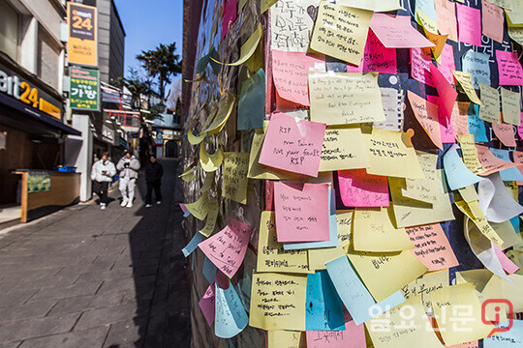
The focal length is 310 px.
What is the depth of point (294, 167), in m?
0.396
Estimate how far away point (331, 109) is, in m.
0.413
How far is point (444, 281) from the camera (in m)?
0.483
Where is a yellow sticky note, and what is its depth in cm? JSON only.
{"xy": [385, 271], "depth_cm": 43.1}
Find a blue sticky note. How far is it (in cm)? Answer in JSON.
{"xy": [357, 292], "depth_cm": 40.9}
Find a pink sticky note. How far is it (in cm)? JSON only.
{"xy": [292, 145], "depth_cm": 39.6}
